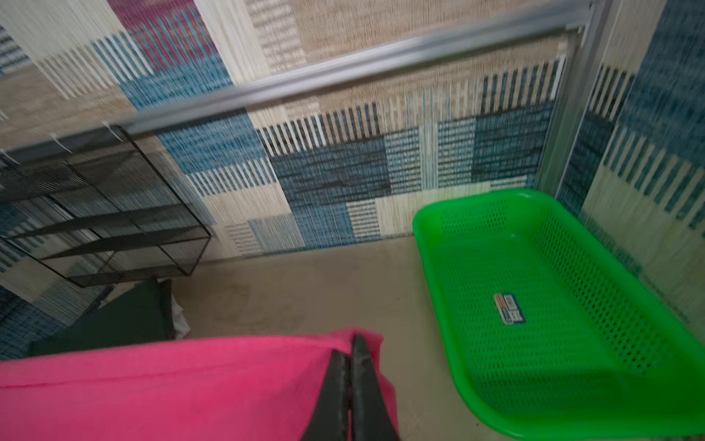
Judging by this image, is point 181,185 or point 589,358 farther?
point 181,185

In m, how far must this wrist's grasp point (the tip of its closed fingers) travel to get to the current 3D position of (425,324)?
0.406

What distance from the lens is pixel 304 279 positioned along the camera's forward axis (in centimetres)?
59.5

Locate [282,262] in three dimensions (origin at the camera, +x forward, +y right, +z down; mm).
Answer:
(652, -174, 110)

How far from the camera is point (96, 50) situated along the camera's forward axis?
1.383 ft

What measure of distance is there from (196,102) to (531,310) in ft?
2.222

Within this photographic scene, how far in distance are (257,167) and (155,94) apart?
8.41 inches

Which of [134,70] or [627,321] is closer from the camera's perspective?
[627,321]

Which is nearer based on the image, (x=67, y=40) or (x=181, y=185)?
(x=67, y=40)

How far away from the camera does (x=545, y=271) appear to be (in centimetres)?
46.4

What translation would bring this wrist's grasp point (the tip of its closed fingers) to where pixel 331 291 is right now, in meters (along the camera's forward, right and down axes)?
(0.455, -0.038, 0.101)

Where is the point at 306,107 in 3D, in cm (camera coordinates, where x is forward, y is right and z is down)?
(47.0, -7.9, -19.6)

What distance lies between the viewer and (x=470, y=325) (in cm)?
42.9

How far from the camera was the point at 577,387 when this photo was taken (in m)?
0.338

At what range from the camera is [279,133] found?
19.92 inches

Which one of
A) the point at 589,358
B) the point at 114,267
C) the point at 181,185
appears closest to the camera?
the point at 589,358

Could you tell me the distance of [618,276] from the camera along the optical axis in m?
0.342

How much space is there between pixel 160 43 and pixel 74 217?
53.7 centimetres

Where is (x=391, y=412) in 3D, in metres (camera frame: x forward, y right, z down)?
(0.113, 0.020, 0.083)

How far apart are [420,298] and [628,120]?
393mm

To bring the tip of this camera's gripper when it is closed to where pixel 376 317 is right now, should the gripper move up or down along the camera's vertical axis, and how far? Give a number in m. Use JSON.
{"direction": "down", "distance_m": 0.130}

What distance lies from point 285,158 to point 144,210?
409 millimetres

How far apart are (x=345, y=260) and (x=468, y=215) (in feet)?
0.963

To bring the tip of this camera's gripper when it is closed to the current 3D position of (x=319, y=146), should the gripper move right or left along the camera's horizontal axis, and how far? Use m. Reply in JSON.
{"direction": "left", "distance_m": 0.060}

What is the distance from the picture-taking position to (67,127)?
20.24 inches

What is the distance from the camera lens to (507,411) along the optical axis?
13.28 inches

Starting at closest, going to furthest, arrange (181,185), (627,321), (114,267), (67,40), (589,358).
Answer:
(627,321)
(589,358)
(67,40)
(181,185)
(114,267)
